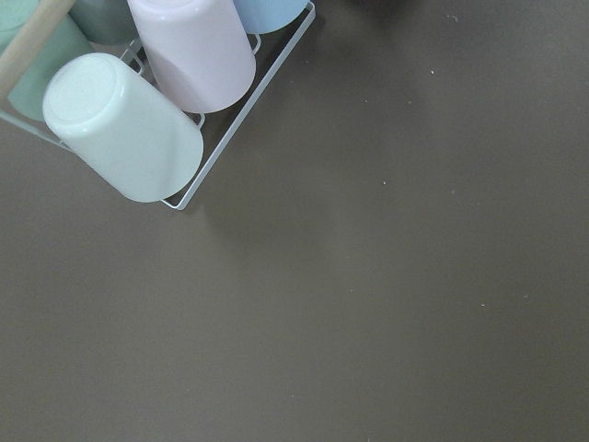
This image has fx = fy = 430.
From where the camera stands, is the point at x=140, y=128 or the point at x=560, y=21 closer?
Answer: It looks like the point at x=140, y=128 is nearer.
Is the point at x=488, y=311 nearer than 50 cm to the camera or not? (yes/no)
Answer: yes
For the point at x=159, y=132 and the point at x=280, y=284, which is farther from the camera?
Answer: The point at x=280, y=284 is farther.
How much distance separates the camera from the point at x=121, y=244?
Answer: It's about 39.7 cm away.
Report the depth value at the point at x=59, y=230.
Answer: Its depth is about 40.4 cm.
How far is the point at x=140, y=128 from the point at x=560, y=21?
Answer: Approximately 37.3 cm.
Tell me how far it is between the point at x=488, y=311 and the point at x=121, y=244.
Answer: It comes to 32.9 cm.
